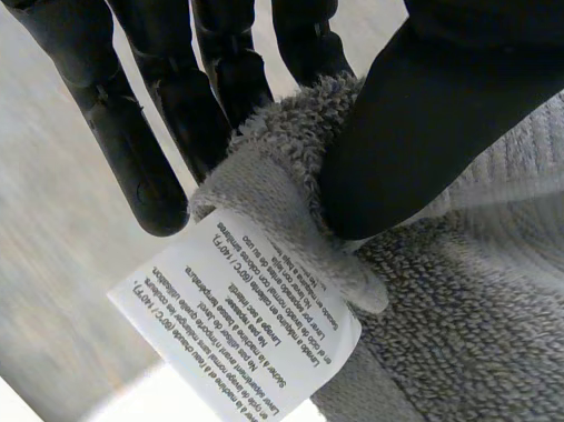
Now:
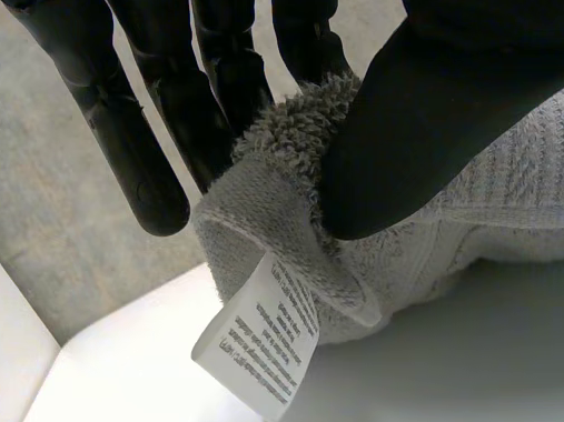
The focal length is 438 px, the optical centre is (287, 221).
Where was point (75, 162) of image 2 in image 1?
[61, 227]
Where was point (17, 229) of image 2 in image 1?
[0, 312]
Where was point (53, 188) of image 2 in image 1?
[39, 260]
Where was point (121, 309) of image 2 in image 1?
[131, 389]
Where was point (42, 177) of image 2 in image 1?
[24, 249]
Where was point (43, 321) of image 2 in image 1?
[42, 414]
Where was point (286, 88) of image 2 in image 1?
hidden
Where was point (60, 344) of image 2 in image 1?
out of view
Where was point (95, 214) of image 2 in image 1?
[90, 285]
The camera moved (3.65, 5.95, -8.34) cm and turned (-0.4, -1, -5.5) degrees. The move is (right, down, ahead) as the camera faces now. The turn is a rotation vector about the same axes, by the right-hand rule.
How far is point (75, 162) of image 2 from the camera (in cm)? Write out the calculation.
Same point in image 1: (61, 227)
Lens distortion: small
Without the rotation = (61, 227) rotated by (0.4, 1, 5.5) degrees = (71, 203)
Shift in y = 203 − 162 = 41 px
Pixels from centre = 203 − 221 = -18 px
Depth = (focal length × move down − pixels from centre × move ahead) / shift = (438 × 5.95 − (-18) × (-8.34)) / 41 = (2606.1 − 150.12) / 41 = 2455.98 / 41 = 59.9 cm
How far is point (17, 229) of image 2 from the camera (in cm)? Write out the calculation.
Same point in image 1: (0, 312)
Lens distortion: small
Without the rotation = (0, 312) rotated by (0.4, 1, 5.5) degrees = (4, 281)
Shift in y = 281 − 229 = 52 px
Pixels from centre = 281 − 221 = 60 px
Depth = (focal length × move down − pixels from centre × move ahead) / shift = (438 × 5.95 − 60 × (-8.34)) / 52 = (2606.1 − (-500.4)) / 52 = 3106.5 / 52 = 59.7 cm
